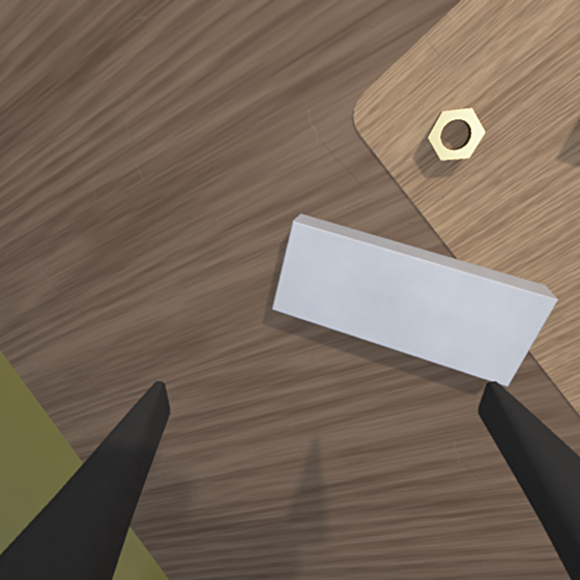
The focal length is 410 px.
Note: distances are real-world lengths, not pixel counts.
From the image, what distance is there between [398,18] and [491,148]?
0.295ft

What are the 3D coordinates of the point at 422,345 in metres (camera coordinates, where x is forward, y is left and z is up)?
(0.266, -0.087, -0.036)

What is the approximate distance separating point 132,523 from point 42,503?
202.3 cm

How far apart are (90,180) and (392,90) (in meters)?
0.23

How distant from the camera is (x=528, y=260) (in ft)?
0.83

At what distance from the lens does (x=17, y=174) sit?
32.4 cm

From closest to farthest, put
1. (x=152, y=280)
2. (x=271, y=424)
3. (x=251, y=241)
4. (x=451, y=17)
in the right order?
(x=451, y=17) < (x=251, y=241) < (x=152, y=280) < (x=271, y=424)

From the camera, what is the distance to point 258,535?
1.369ft

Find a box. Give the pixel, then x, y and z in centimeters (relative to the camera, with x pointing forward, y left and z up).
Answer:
(411,299), at (25.6, -7.7, -0.6)

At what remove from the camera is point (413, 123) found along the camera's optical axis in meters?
0.24

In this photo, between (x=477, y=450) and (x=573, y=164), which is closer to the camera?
(x=573, y=164)

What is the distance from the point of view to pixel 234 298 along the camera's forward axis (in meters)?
0.32

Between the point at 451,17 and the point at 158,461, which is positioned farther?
the point at 158,461

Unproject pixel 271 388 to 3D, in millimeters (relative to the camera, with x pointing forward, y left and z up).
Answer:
(342, 15, -83)

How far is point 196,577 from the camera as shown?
1.548 feet

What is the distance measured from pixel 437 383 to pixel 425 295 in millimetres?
87

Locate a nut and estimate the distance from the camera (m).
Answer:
(469, 141), 0.225 m

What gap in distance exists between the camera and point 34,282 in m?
0.36

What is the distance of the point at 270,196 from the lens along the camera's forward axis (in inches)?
11.02
